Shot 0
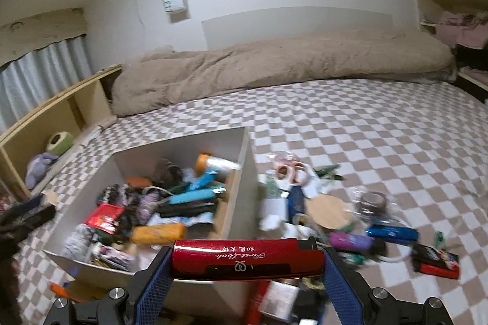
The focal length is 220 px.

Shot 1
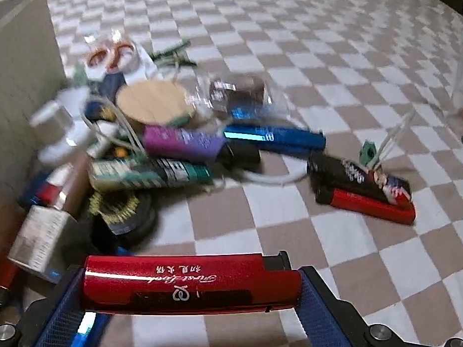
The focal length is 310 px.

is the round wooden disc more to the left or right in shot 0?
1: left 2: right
2: right
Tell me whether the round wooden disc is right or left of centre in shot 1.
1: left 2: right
1: left
